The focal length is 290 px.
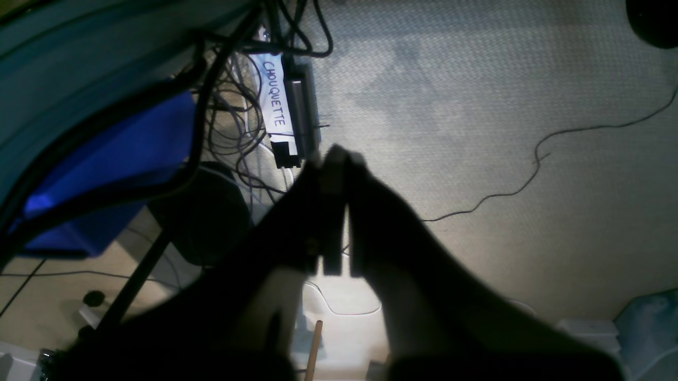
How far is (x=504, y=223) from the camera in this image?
0.89m

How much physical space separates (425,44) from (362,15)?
142 mm

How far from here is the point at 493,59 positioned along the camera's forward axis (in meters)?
0.61

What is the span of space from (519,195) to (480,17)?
1.643 ft

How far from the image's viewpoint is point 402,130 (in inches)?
28.12

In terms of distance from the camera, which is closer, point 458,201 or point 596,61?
point 596,61

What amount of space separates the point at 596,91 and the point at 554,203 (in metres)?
0.33

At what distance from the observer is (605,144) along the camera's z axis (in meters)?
0.72

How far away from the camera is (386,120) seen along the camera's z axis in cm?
69.9

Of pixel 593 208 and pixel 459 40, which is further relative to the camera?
pixel 593 208

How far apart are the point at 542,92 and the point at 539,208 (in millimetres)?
368

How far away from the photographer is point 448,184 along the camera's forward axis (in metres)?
0.81

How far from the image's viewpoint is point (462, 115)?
2.254 ft

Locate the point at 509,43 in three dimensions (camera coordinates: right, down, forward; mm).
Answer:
(348, -302, 590)

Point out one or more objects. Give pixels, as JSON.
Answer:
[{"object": "labelled black box", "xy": [293, 105]}]

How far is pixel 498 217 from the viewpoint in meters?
0.88

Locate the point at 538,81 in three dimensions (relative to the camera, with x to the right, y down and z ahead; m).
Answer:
(0.440, -0.241, 0.637)
